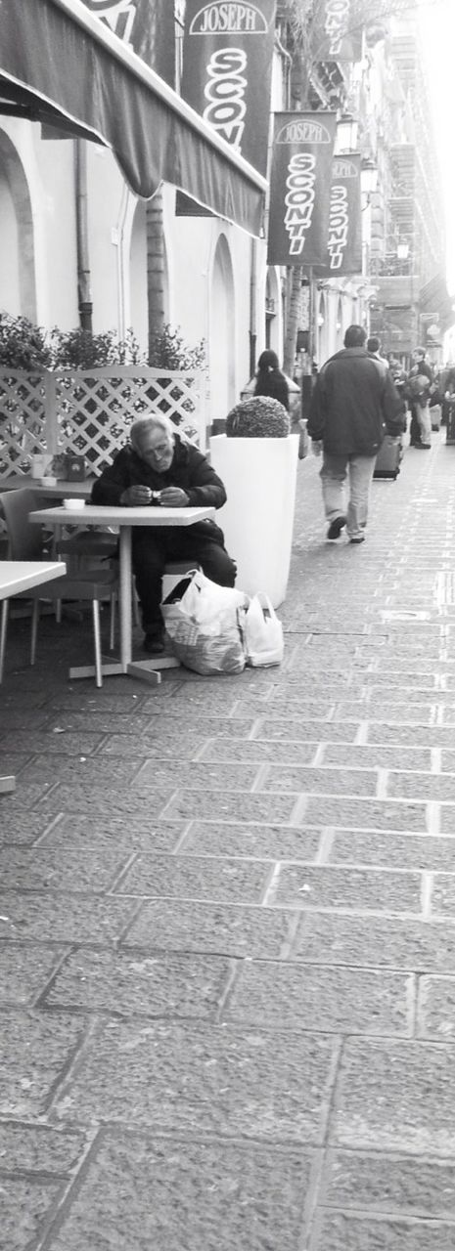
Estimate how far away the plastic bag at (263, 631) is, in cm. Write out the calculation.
Edge pixels: (259, 594), (264, 668)
Actual span ≈ 35.6 cm
Apparent span = √((264 - 259)² + (668 - 594)²) = 74 px
Focal length ≈ 1330 px
Distance = focal length × actual span / apparent span = 1330 × 35.6 / 74 = 639.8 cm
